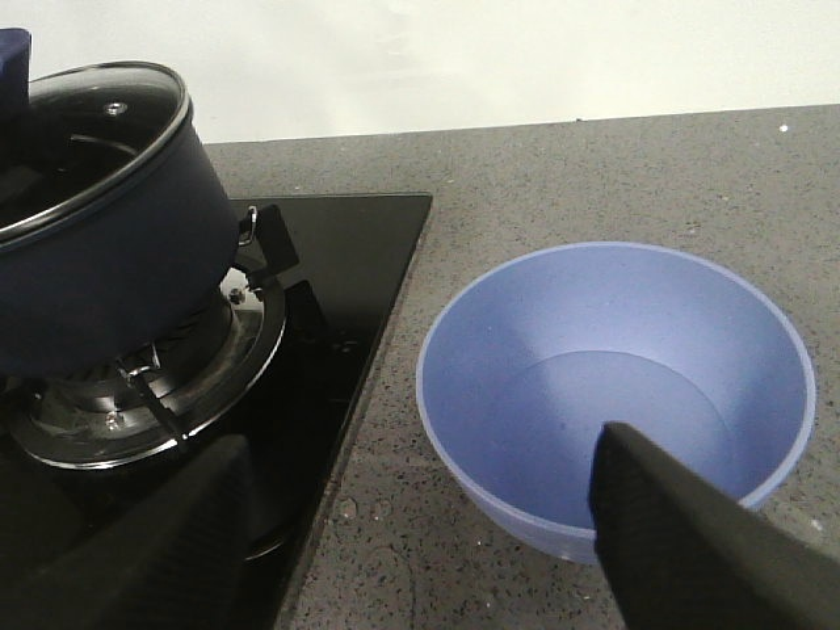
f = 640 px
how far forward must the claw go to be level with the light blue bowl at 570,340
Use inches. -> 7.9 in
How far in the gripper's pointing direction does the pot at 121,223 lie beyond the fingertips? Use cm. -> 18.0 cm
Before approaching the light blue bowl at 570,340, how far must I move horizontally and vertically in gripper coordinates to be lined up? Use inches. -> Right by 3.0 in, then down by 2.5 in
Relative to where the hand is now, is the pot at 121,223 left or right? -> Left
